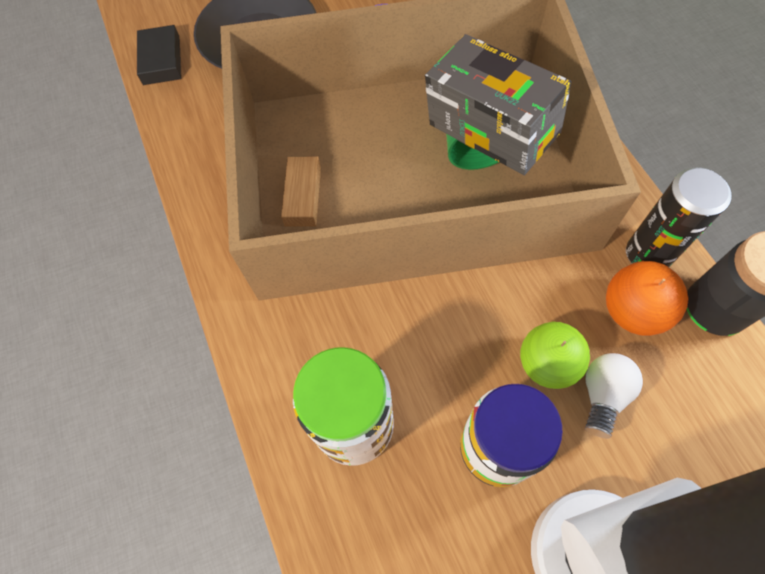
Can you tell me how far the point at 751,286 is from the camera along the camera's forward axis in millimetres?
522

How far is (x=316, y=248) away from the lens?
559 millimetres

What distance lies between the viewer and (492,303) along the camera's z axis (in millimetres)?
638

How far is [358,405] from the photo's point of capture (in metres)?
0.45

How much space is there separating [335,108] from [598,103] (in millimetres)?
333

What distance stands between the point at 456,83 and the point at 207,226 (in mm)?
338

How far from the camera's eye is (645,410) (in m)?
0.58

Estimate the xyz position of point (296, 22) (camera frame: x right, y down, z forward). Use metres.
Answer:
(-0.100, -0.308, 0.662)

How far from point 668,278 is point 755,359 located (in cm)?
14.3

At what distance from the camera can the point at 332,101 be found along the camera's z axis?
0.76 m

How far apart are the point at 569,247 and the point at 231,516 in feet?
3.32

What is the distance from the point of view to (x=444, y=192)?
27.43 inches

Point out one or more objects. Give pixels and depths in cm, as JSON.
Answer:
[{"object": "bulb", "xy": [610, 391], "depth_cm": 54.8}]

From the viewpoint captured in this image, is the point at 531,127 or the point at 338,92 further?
the point at 338,92

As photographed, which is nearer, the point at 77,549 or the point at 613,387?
the point at 613,387

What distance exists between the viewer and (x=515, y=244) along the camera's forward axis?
2.018 ft

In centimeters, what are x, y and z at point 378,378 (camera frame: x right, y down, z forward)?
(-0.3, 7.4, 46.0)

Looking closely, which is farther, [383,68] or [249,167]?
[383,68]
